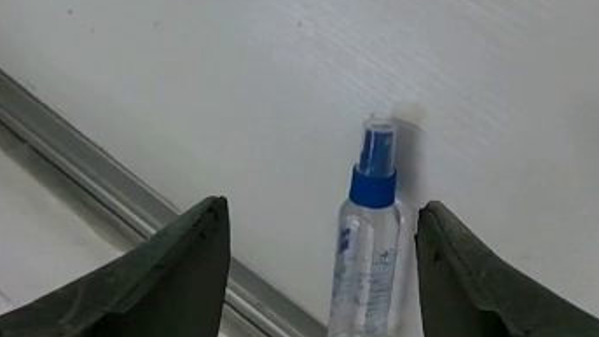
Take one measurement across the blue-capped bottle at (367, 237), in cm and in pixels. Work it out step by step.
True size ≈ 2.9 cm
Edges: (339, 234), (396, 240)
Size in the image = √((396 − 339)² + (240 − 234)²) = 57 px
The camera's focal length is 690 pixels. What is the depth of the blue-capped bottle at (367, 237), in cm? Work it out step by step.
Distance = focal length × true size ÷ size in the image = 690 × 2.9 ÷ 57 = 35.1 cm
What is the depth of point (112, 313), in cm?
8.5
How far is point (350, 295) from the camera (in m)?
0.356
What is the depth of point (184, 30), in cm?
39.5
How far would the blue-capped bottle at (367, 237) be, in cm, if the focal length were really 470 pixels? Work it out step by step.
Distance = focal length × true size ÷ size in the image = 470 × 2.9 ÷ 57 = 23.9 cm
